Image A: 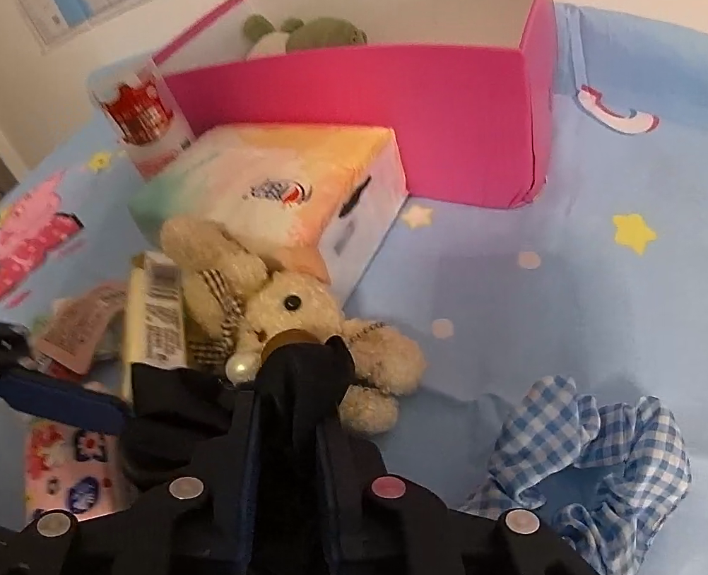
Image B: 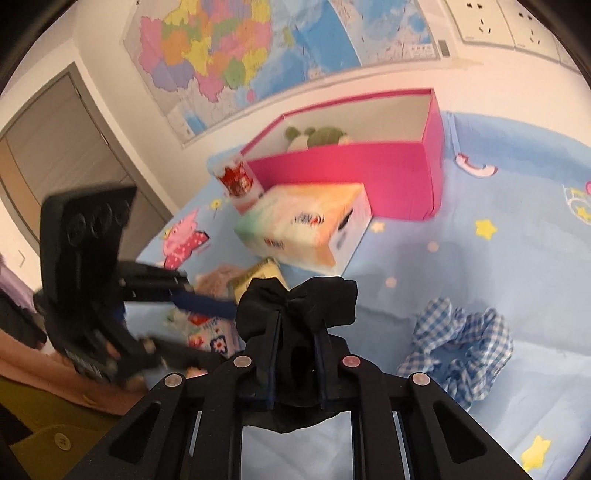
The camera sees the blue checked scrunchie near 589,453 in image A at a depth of 5 inches.
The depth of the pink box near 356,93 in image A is 8 inches.
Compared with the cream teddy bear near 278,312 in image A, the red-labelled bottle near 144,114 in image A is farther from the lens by 2 inches.
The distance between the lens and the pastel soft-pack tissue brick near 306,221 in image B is 8 inches.
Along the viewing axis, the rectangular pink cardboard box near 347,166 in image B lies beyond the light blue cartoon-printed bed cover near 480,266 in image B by 2 inches.
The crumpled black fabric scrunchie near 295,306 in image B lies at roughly 4 inches from the camera.
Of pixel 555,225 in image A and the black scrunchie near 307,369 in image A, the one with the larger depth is pixel 555,225 in image A.
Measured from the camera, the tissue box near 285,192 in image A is 7 inches away.
